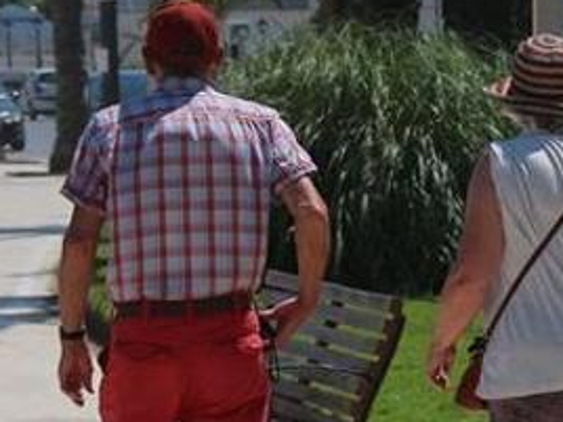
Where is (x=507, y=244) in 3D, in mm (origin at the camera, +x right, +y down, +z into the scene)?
(527, 78, 7611)

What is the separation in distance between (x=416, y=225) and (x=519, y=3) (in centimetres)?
424

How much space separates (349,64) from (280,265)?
1473 millimetres

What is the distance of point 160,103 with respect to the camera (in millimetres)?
7962

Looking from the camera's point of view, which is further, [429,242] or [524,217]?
[429,242]

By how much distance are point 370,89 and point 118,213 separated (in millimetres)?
11648

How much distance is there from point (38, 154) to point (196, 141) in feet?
204

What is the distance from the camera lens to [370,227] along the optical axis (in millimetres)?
18951

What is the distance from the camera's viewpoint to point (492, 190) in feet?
25.0

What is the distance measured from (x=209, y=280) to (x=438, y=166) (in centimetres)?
1140

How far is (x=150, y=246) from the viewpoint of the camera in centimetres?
783

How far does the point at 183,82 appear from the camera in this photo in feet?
26.3

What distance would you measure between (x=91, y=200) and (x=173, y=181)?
0.26 m

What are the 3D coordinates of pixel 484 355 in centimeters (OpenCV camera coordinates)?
(48, 34, 767)

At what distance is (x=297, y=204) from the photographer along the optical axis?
316 inches

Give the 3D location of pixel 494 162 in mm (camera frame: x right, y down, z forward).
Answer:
(501, -113, 7661)

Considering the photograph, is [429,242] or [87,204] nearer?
[87,204]

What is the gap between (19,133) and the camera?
71.1 m

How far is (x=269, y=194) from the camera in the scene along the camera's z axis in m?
7.97

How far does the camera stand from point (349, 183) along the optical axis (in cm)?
1904
